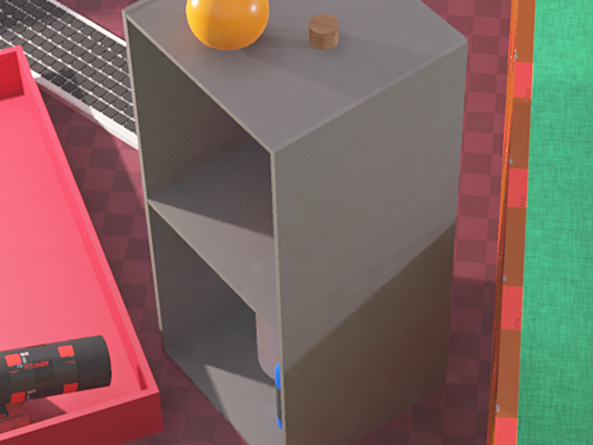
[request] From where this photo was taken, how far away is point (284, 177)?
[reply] Around 5.7 feet.
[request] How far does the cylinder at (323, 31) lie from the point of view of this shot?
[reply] Around 5.9 feet.
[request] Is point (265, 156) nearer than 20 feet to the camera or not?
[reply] Yes.
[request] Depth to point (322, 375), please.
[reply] Around 6.6 feet.
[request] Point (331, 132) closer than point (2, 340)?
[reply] Yes.
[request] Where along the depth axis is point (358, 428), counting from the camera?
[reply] Around 7.0 feet.
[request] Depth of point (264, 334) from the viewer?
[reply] Around 7.1 feet.
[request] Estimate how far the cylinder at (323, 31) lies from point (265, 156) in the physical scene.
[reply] Around 1.0 feet.
